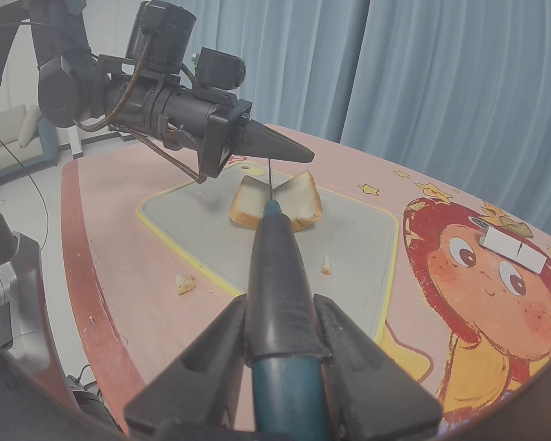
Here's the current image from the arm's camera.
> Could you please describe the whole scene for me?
A pink table with a cartoon character printed on it holds a pale board with yellow edging, and some bread rests on the board. A dark robot arm reaches in from the upper left, while a dark and teal handle points towards the bread from the foreground. Blue-grey curtains hang behind the table.
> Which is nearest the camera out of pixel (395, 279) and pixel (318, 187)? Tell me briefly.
Pixel (395, 279).
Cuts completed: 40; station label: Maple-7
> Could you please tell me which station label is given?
Maple-7
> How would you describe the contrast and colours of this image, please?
Low contrast, with slightly washed-out colours
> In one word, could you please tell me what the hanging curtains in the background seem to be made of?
Fabric
